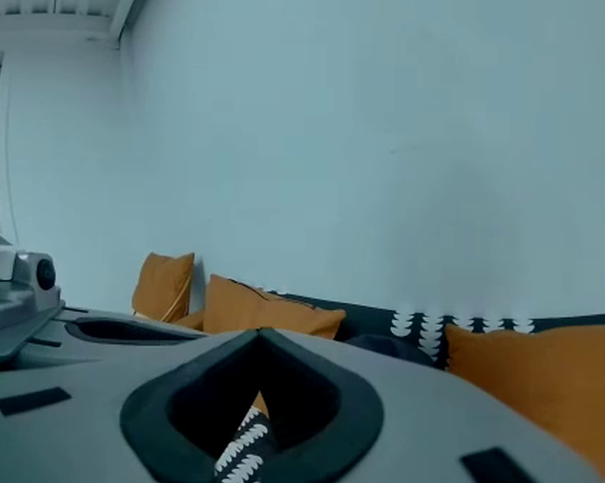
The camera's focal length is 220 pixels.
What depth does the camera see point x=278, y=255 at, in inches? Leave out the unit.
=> 28.2
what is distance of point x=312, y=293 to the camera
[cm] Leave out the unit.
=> 68.2
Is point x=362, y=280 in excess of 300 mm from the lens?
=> Yes.
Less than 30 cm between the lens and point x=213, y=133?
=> No.
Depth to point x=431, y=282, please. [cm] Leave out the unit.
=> 47.5
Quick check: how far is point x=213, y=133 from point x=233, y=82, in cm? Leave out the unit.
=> 21.5
